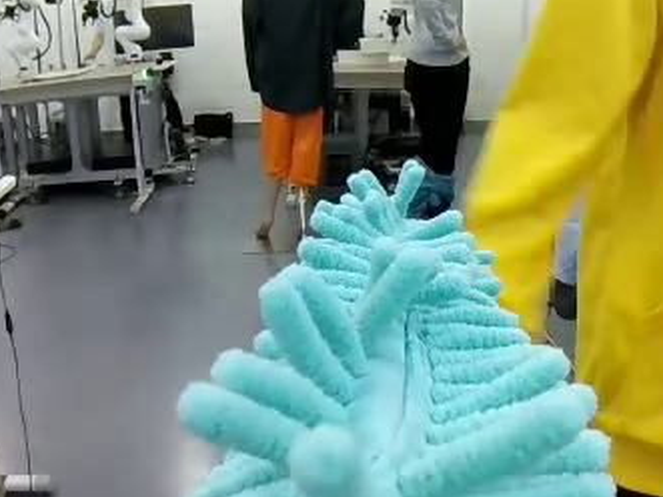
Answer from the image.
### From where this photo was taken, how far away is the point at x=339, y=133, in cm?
It's 458.5 cm away.

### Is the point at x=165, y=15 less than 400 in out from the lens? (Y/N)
Y

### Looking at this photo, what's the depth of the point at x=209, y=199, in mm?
Estimated at 4480 mm.

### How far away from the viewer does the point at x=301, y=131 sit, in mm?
3544 mm, roughly.

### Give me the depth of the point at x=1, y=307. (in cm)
308.9 cm or so.

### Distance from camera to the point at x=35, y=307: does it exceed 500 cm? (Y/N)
N

